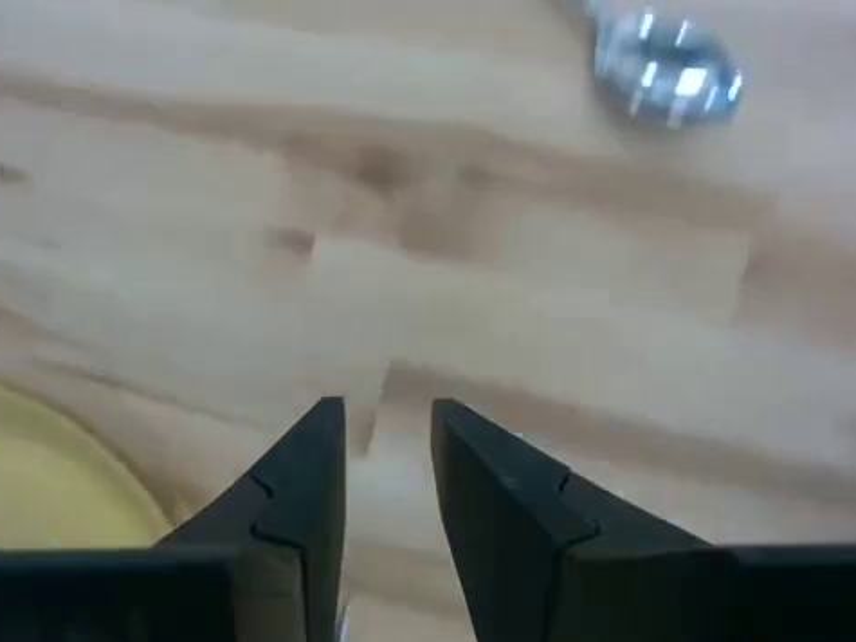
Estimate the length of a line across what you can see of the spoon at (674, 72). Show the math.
True size: about 7.0 cm
Edge pixels: (591, 57), (741, 84)
Size in pixels = sqrt((741 - 591)^2 + (84 - 57)^2) = 152 px
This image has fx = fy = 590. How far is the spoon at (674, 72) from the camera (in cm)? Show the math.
Distance from the camera = focal length * true size / size in pixels = 590 * 7.0 / 152 = 27.2 cm
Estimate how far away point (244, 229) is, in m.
0.280
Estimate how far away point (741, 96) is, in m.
0.269
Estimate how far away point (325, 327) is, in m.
0.277
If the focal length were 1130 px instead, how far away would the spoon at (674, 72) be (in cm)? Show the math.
Distance from the camera = focal length * true size / size in pixels = 1130 * 7.0 / 152 = 52.0 cm
